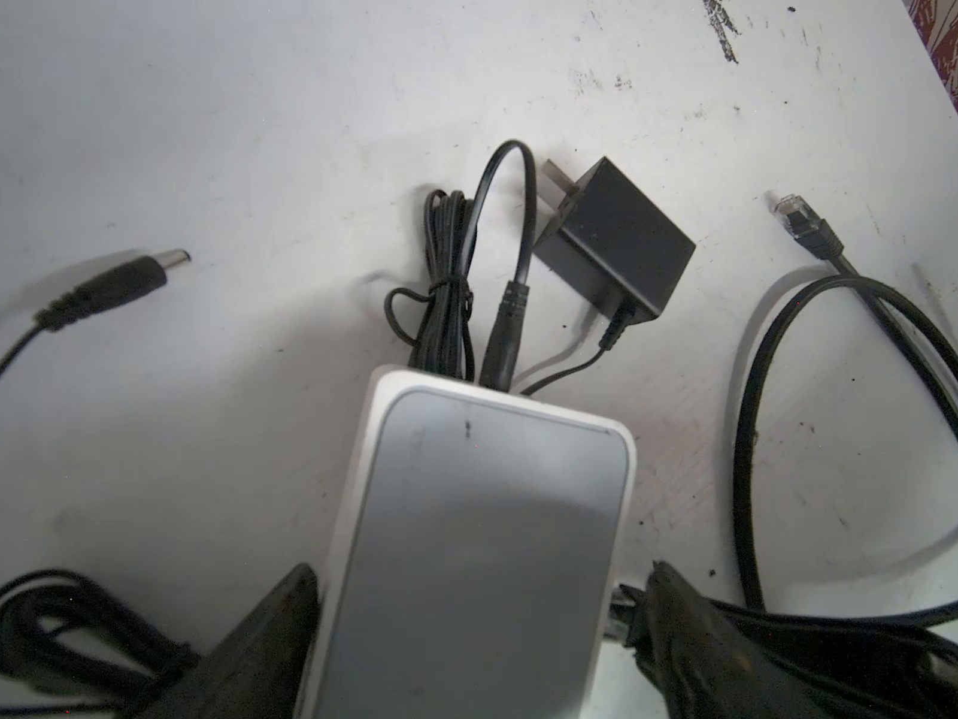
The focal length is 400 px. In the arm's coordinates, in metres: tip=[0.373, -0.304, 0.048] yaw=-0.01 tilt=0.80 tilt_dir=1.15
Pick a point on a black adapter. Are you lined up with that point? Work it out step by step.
Black adapter: pixel (609, 243)
Going straight down, the gripper lands at: (433, 554)
Error right in the image: about 0.052 m
Error up in the image: about 0.096 m
Image right, in the arm's axes = (cos(yaw), sin(yaw)) = (cos(-0.01), sin(-0.01)) = (1.000, -0.010)
Image up, in the arm's axes = (-sin(yaw), cos(yaw)) = (0.010, 1.000)
Move = error right * image right + error up * image up = 0.052 * (1.000, -0.010) + 0.096 * (0.010, 1.000) = (0.053, 0.095) m
Goal = tip + move = (0.373, -0.304) + (0.053, 0.095) = (0.426, -0.209) m
Distance to move = sqrt(0.053^2 + 0.095^2) = 0.109 m
Lined up (within 0.02 m)? 0.109 >= 0.02, so no
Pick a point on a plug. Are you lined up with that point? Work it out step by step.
Plug: pixel (138, 278)
Going straight down, the gripper lands at: (433, 554)
Error right in the image: about -0.085 m
Error up in the image: about 0.069 m
Image right, in the arm's axes = (cos(yaw), sin(yaw)) = (cos(-0.01), sin(-0.01)) = (1.000, -0.010)
Image up, in the arm's axes = (-sin(yaw), cos(yaw)) = (0.010, 1.000)
Move = error right * image right + error up * image up = -0.085 * (1.000, -0.010) + 0.069 * (0.010, 1.000) = (-0.084, 0.070) m
Goal = tip + move = (0.373, -0.304) + (-0.084, 0.070) = (0.289, -0.234) m
Distance to move = sqrt((-0.084)^2 + 0.070^2) = 0.109 m
Lined up (within 0.02 m)? 0.109 >= 0.02, so no
